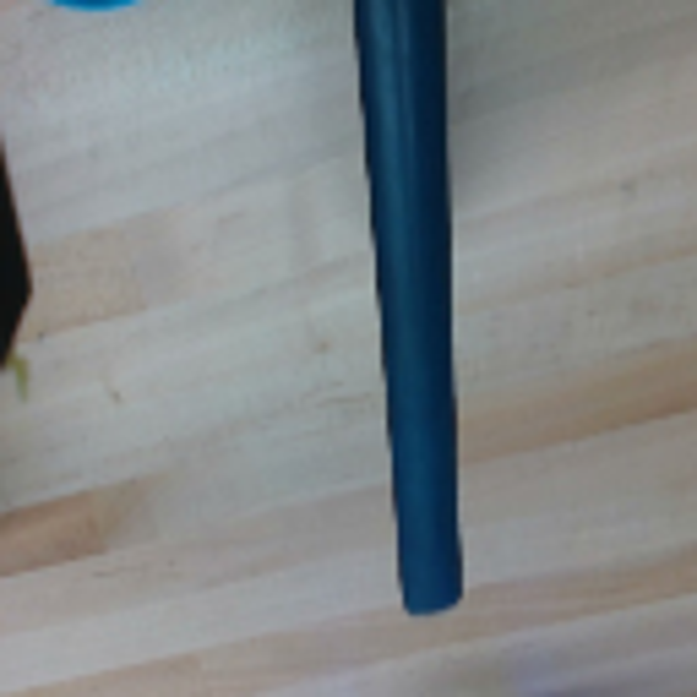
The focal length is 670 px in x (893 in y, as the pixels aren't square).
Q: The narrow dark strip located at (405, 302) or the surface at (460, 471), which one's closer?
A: narrow dark strip located at (405, 302)
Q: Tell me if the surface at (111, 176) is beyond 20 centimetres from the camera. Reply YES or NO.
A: YES
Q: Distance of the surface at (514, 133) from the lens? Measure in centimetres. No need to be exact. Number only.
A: 30
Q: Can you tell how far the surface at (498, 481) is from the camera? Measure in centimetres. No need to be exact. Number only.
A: 38
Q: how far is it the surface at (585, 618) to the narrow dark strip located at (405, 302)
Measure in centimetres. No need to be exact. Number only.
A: 32
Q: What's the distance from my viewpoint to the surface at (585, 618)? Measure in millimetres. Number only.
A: 419
